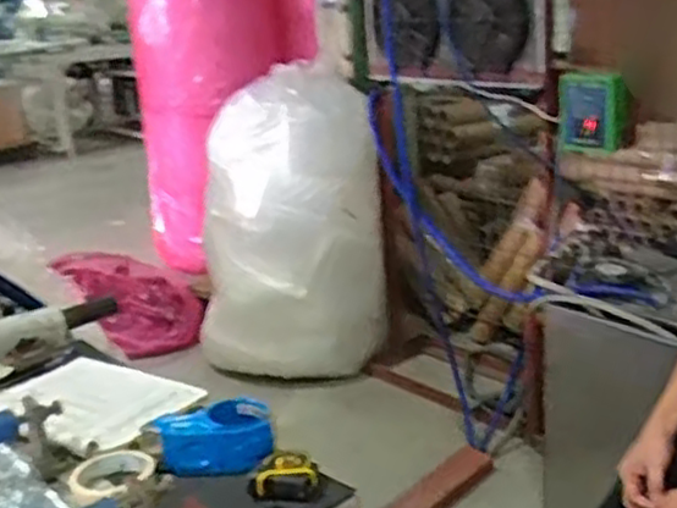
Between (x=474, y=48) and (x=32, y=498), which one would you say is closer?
(x=32, y=498)

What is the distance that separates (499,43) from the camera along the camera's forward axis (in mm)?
2348

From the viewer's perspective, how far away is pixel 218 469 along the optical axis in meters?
1.027

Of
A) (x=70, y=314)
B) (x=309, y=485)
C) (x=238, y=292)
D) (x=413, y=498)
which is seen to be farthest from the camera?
(x=238, y=292)

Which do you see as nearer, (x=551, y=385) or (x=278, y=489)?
(x=278, y=489)

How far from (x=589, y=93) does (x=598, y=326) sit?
0.563 metres

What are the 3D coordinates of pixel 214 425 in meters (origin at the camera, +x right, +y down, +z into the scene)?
(-0.151, 0.211, 1.047)

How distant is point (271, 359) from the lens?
2937mm

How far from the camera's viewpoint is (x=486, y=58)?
241.2cm

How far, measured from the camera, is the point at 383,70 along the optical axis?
8.120 feet

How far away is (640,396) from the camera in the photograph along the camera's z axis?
206.5 cm

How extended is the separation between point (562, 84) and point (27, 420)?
150.7 cm

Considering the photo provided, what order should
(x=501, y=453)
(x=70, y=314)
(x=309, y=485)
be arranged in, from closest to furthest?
(x=309, y=485), (x=70, y=314), (x=501, y=453)

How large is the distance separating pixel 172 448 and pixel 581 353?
1.247 m

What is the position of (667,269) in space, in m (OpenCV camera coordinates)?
(0.797, 0.037, 1.980)

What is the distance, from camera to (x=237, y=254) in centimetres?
278.4

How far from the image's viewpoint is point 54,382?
49.96 inches

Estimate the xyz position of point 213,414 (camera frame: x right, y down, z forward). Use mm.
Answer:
(-154, 199, 1057)

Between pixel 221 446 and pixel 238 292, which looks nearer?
pixel 221 446

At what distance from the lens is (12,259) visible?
208.8 cm

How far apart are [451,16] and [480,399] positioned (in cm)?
115.7

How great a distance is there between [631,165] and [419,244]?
769 mm

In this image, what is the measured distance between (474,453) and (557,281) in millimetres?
552
